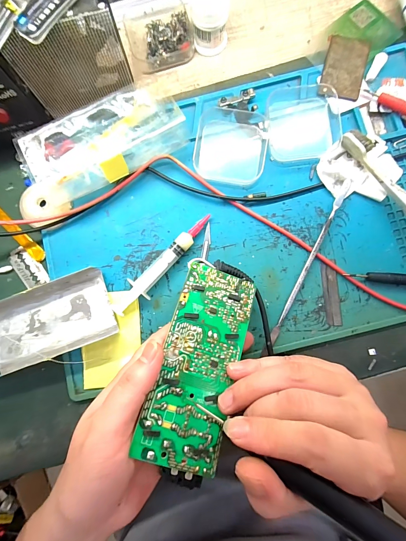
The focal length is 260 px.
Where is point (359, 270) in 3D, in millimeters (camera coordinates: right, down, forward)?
(139, 0, 232)

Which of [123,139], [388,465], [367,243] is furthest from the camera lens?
[367,243]

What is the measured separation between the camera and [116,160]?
0.21m

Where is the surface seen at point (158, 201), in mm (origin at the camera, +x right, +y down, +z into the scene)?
(-42, -65, 245)

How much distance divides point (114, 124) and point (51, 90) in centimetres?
6.0

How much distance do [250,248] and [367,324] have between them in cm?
12.0

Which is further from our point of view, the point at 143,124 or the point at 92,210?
the point at 92,210

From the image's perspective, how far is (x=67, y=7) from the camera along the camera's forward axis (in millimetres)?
168

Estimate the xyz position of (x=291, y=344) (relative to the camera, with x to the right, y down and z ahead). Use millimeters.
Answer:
(76, 64, 226)

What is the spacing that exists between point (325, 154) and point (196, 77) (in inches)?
5.84

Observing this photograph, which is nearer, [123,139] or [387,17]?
[123,139]

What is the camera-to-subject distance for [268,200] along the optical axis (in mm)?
240

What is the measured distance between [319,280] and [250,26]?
0.874 feet

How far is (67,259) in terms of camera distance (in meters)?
0.24

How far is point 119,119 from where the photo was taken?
0.22 m

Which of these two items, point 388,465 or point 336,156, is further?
point 336,156

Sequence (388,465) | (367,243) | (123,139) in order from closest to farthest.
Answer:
(388,465) < (123,139) < (367,243)

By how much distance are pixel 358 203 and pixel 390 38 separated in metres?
0.17

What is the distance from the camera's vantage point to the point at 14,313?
0.24m

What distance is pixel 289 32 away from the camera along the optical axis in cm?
26.0

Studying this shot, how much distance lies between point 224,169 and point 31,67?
16.6 centimetres

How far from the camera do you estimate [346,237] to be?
0.23 meters

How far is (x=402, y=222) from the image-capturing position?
0.769 feet
